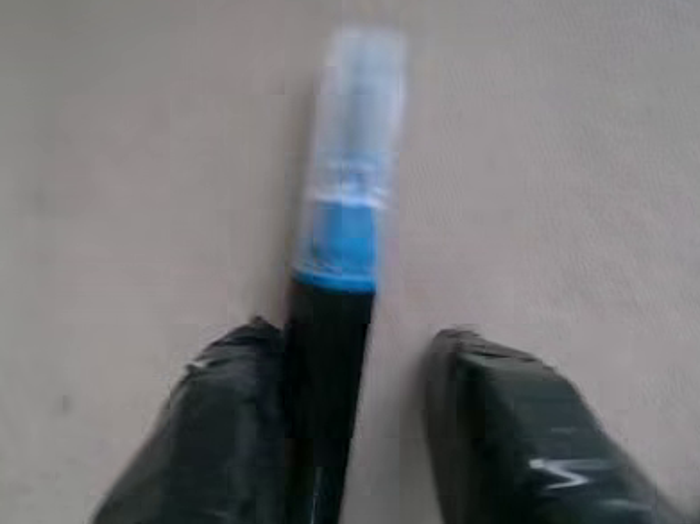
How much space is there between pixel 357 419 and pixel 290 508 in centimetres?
1.5

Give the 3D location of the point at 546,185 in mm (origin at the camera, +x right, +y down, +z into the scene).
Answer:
(26, -10, 99)

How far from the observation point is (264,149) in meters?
0.098

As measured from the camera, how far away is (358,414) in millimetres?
100

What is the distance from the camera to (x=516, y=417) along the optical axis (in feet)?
0.236

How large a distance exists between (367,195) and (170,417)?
0.133 feet

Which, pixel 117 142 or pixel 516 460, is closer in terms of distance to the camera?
pixel 516 460

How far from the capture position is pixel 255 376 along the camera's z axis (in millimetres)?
80

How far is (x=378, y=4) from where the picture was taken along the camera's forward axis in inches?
3.80

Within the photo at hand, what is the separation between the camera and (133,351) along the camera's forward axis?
0.100 metres

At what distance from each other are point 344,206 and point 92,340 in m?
0.042

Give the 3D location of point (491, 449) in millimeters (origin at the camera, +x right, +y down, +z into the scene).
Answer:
(14, 19, 71)

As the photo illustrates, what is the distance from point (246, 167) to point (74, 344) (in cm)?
3.6

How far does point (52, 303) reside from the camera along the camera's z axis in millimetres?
99

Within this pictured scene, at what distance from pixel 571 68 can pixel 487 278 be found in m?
0.030

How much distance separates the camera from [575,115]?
0.099 m

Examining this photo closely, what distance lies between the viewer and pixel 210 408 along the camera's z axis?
0.071m

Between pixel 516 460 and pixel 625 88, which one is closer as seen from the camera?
pixel 516 460

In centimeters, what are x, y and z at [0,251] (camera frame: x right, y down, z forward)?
(-5.1, -0.2, 9.9)

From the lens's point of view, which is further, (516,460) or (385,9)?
(385,9)

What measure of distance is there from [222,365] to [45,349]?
35 mm
